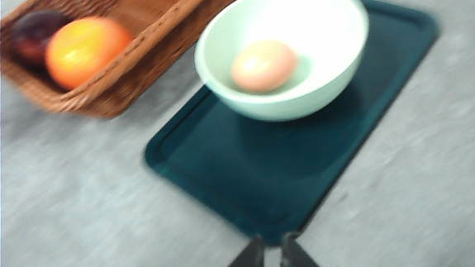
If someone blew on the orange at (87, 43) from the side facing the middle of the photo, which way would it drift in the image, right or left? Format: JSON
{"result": "left"}

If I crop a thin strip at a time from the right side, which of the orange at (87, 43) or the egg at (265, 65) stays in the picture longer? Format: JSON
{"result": "the orange"}

